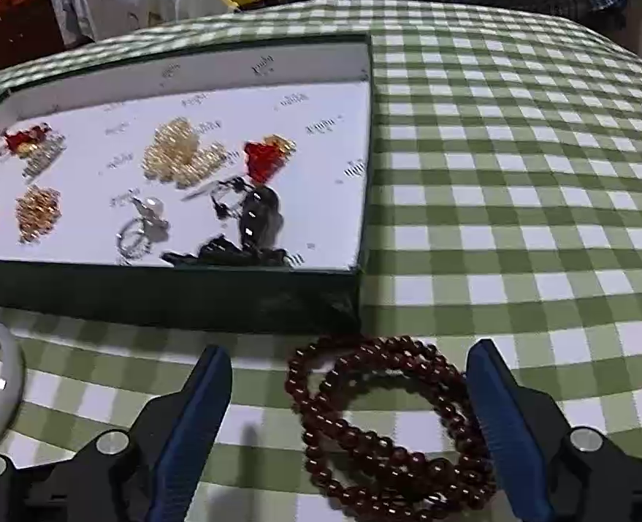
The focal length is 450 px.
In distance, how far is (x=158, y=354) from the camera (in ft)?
0.525

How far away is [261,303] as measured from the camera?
0.482ft

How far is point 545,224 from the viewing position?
18.7 centimetres

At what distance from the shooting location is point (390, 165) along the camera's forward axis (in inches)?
8.88

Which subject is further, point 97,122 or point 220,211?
point 97,122

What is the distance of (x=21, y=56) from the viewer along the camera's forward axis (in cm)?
164.0

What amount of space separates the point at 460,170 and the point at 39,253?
226mm

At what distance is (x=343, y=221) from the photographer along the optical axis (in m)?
0.197

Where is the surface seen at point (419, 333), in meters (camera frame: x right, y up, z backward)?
(0.035, -0.026, -0.156)

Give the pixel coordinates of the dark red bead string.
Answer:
(396, 435)

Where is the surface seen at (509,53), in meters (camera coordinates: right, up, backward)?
(0.157, 0.174, -0.323)

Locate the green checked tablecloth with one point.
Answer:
(616, 194)

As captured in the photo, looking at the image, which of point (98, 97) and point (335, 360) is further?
point (98, 97)

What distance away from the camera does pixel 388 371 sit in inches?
5.77

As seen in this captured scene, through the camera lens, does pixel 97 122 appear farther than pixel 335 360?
Yes

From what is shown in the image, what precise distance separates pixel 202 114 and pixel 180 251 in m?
0.127

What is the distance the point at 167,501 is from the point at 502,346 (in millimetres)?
123

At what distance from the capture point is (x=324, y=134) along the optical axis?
0.815 feet

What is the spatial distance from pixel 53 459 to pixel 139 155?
0.186 metres
